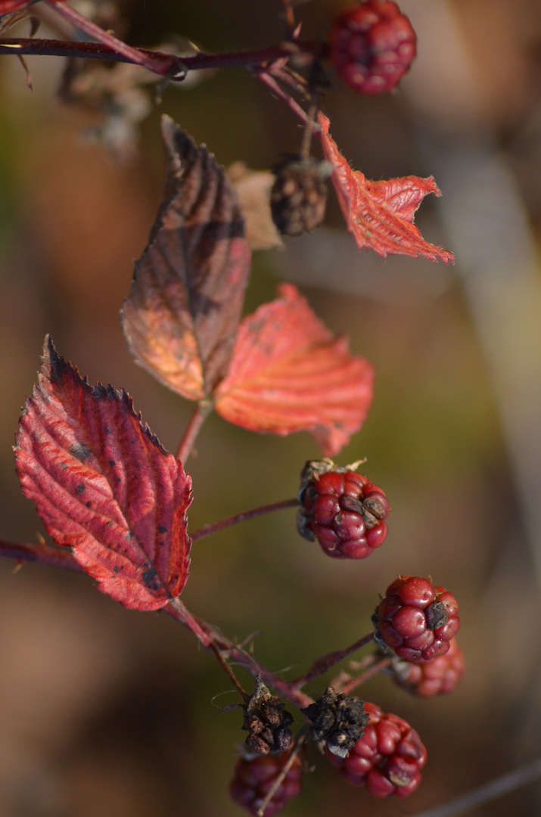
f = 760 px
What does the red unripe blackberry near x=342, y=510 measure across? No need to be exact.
1 centimeter
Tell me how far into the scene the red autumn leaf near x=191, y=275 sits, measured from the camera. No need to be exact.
10 centimeters
